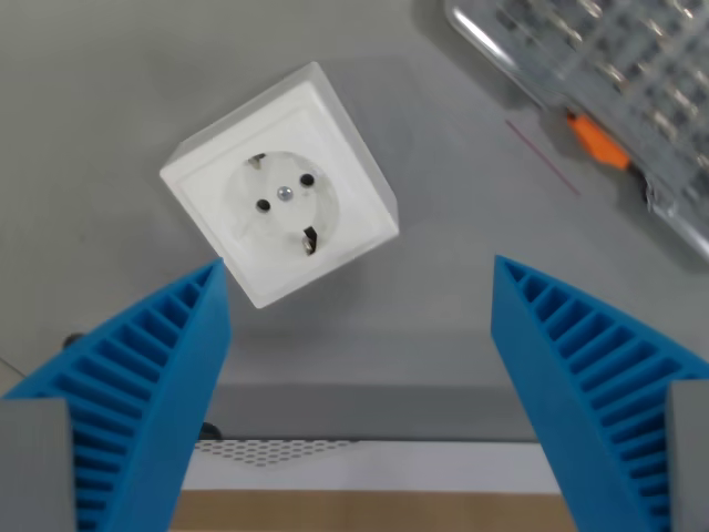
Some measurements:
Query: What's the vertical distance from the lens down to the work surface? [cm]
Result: ~26.8 cm
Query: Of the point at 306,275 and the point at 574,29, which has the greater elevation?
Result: The point at 306,275
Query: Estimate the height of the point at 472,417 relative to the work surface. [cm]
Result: ~0.0 cm
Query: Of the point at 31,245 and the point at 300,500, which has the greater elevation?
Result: The point at 300,500
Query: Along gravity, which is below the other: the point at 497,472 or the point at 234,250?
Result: The point at 497,472
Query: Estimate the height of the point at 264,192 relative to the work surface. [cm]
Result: ~3.3 cm
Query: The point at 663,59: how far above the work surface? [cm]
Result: ~1.7 cm
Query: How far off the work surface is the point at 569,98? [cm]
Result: ~1.9 cm
